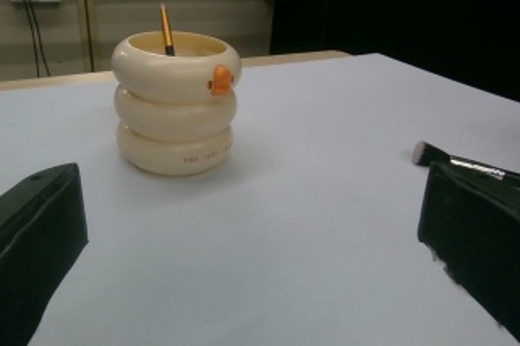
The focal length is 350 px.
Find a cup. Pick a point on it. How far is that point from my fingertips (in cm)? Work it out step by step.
Where the fingertips would meet: at (247, 175), depth ≈ 11.4 cm
Cup: at (175, 97), depth ≈ 25.1 cm
Forward = object depth - fingertip depth = 25.1 - 11.4 = 13.7 cm
Right of the fingertips ≈ -3.9 cm
Down from the fingertips ≈ -4.6 cm
Total distance = √(forward² + right² + down²) = √(13.7² + (-3.9)² + (-4.6)²) = 15.0 cm
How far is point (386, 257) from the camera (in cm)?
23.3
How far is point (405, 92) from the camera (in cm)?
52.0
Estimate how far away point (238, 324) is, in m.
0.18
